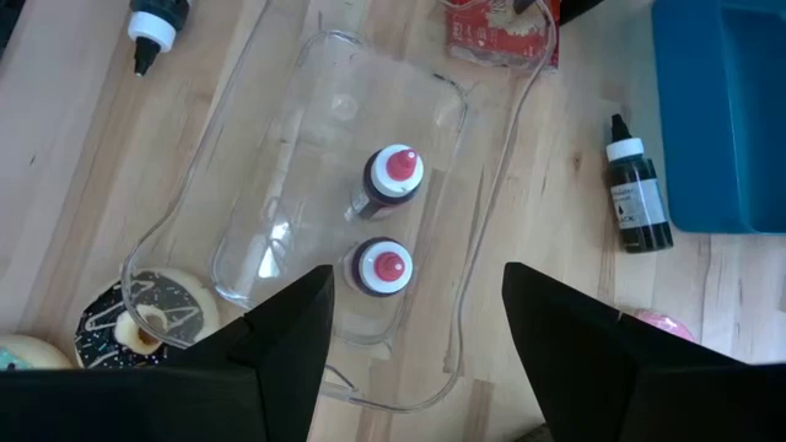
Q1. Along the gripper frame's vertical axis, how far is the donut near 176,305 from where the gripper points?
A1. down: 8.5 cm

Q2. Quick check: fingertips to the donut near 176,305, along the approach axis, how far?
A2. approx. 12.0 cm

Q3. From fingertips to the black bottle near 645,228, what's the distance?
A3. approx. 29.0 cm

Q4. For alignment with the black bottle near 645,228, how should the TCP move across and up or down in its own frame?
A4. right: 19.6 cm, down: 6.6 cm

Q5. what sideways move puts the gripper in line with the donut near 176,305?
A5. left: 14.7 cm

